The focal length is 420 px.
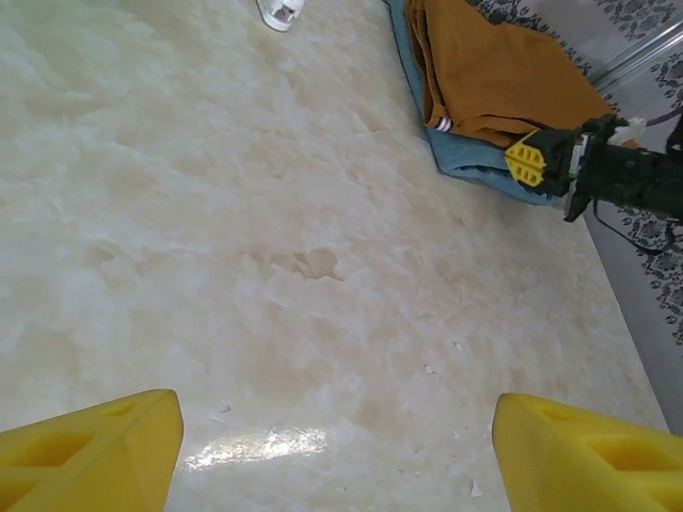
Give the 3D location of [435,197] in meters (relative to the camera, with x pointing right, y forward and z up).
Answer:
(0.111, 0.460, 0.068)

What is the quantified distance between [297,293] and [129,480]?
22.6cm

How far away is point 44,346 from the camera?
7.77 inches

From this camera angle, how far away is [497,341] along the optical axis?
423mm

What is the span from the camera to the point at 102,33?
285 millimetres

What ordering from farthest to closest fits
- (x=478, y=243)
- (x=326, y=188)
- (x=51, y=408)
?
1. (x=478, y=243)
2. (x=326, y=188)
3. (x=51, y=408)

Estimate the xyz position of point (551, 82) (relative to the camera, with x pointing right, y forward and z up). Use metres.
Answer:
(0.335, 0.643, 0.274)

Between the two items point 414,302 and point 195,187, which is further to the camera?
point 414,302

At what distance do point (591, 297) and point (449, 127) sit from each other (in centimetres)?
34.9

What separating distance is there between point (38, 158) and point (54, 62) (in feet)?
0.237

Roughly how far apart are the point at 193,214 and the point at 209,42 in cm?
16.7

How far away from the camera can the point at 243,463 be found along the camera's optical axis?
0.755 feet

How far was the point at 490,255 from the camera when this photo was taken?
1.584 ft

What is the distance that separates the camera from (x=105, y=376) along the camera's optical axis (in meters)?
0.208

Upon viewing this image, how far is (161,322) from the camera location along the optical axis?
0.234 m

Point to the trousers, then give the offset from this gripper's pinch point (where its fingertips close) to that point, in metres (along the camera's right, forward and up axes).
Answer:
(502, 75), offset (0.230, 0.479, 0.288)

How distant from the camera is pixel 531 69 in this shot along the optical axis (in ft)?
2.066

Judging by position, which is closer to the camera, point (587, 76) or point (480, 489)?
point (480, 489)
